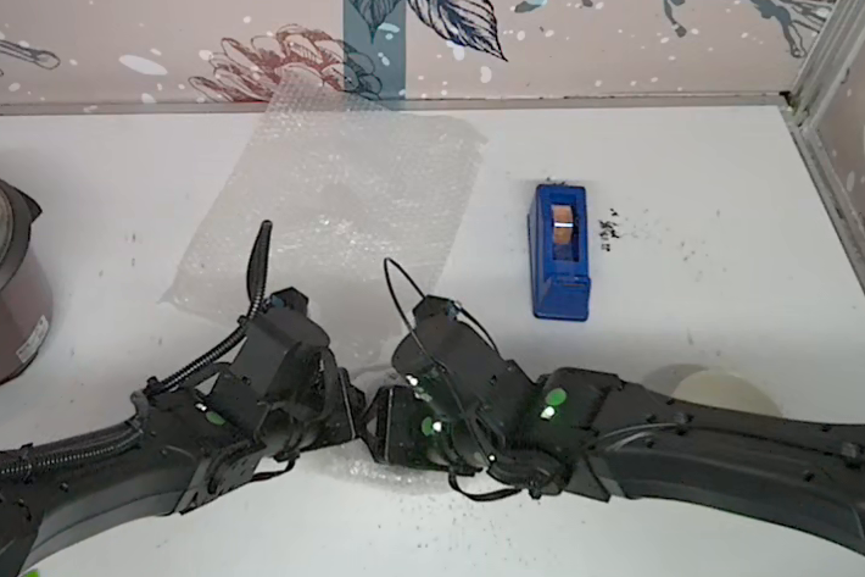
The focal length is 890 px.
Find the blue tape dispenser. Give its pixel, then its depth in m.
(557, 217), 1.025 m
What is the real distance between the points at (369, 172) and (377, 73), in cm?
16.9
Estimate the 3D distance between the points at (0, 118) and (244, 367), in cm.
72.8
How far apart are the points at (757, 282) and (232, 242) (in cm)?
63.2
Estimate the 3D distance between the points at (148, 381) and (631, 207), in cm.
68.9
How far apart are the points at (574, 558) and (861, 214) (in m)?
0.632
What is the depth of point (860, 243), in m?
1.146
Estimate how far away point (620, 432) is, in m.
0.574
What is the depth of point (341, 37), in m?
1.207
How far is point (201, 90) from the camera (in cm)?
126.6
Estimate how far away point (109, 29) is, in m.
1.184
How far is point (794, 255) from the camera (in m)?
1.079
